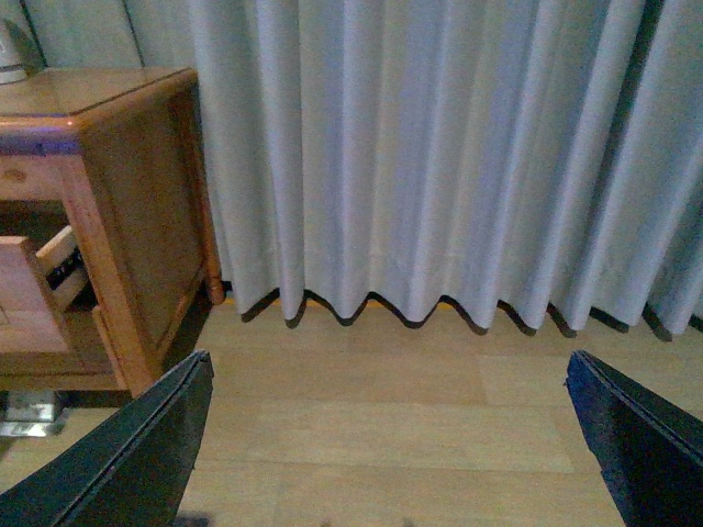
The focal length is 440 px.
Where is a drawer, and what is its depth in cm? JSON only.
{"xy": [30, 178], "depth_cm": 48.1}
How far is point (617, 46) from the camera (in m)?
0.626
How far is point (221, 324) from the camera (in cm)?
95.3
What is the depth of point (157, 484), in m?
0.078
